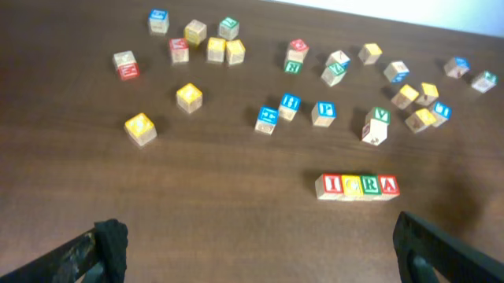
Q1. Passing an item from the spot of the blue block near [291, 101] to the spot of the cube near [190, 95], which image direction does it move: right or left?
A1. Left

Q2. To give the cube near [190, 95] more sideways clearance from the blue block near [291, 101], which way should the cube near [190, 95] be slid in the image, left or right?
A2. Left

